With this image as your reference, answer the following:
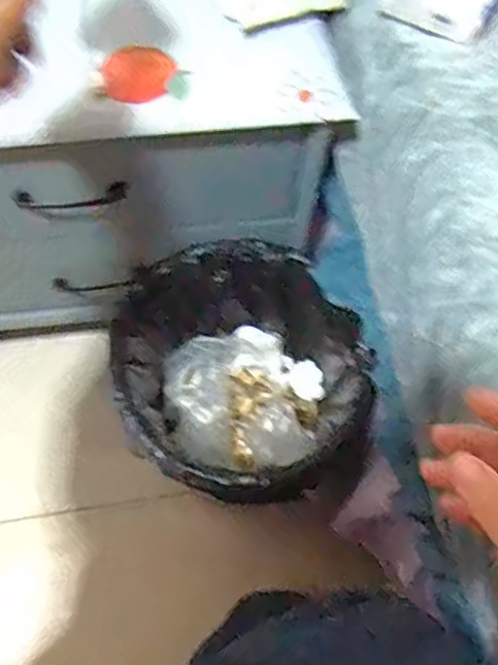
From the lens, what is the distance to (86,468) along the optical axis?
0.915 metres

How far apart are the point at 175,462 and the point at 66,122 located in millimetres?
328

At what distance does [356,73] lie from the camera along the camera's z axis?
1.869 feet

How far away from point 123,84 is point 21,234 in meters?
0.224

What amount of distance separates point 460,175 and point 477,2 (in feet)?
0.495

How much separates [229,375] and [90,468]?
246 mm

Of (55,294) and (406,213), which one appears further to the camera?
(55,294)

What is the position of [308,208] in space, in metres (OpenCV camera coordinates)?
(0.065, -0.136, 0.709)

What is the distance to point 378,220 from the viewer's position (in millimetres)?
566

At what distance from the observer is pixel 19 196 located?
0.637 metres

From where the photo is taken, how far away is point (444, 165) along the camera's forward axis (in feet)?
1.638

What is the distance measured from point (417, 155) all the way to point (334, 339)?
307 millimetres

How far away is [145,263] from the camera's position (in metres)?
0.741

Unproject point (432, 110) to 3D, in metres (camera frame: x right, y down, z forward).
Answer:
(0.145, -0.176, 0.508)

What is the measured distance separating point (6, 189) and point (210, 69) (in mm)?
227

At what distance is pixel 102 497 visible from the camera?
0.903 metres

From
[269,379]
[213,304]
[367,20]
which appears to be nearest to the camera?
[367,20]

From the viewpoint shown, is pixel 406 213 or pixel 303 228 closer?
pixel 406 213

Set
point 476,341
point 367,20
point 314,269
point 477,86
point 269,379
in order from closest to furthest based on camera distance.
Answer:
1. point 476,341
2. point 477,86
3. point 367,20
4. point 314,269
5. point 269,379

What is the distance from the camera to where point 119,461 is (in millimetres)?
915

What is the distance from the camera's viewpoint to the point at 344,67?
0.576m

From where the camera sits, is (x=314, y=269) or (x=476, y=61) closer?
(x=476, y=61)

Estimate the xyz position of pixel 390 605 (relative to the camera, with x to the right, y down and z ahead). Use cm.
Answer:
(9.6, 18.5, 45.3)
